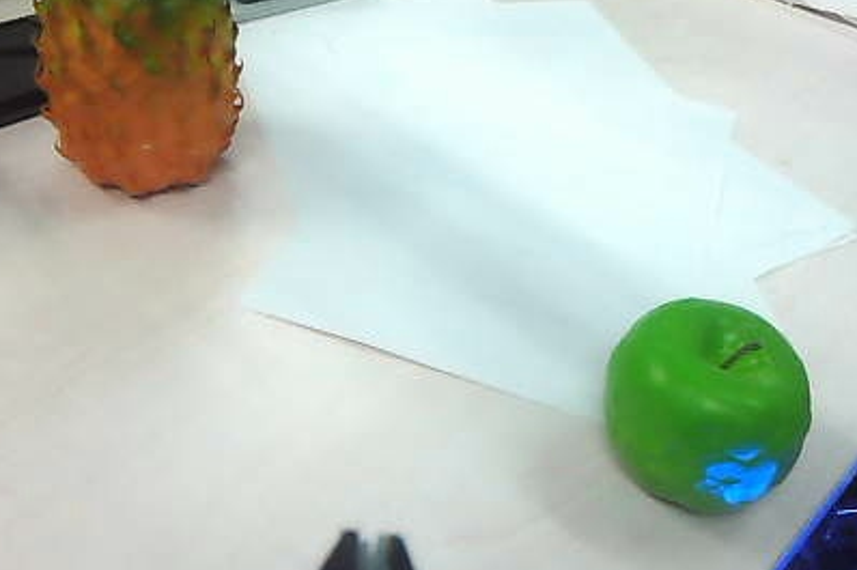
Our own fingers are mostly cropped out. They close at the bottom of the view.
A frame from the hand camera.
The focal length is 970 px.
> So is the pineapple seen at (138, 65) closer to the fingertips, or the green apple?
the green apple
